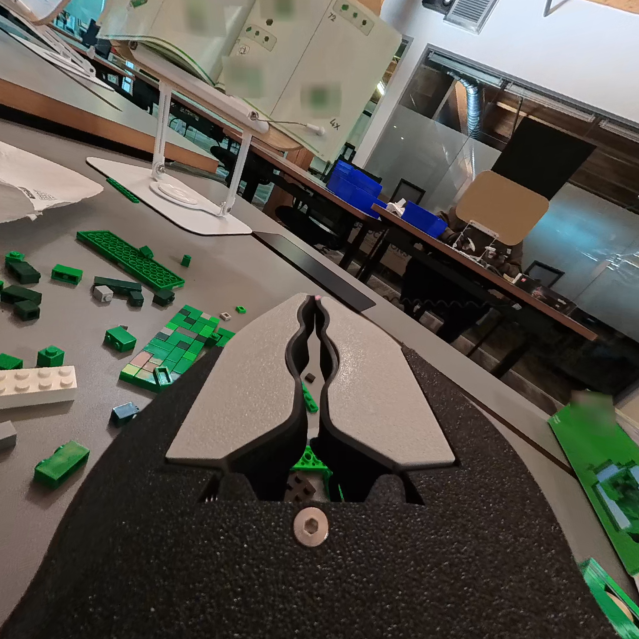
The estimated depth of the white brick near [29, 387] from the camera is 5.5 inches.
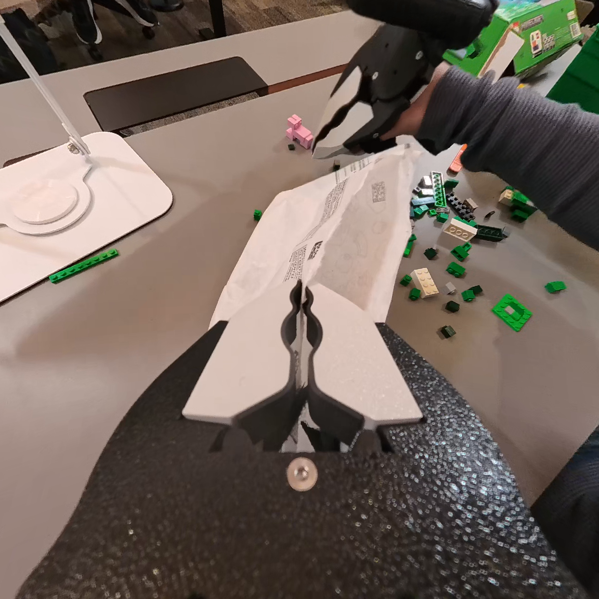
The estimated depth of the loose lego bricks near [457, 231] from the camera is 12.1 inches.
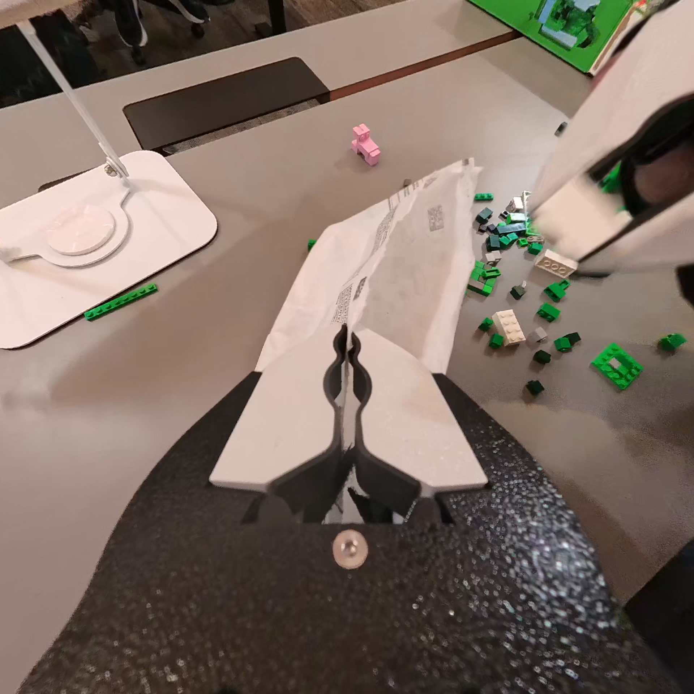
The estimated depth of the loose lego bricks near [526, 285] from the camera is 11.7 inches.
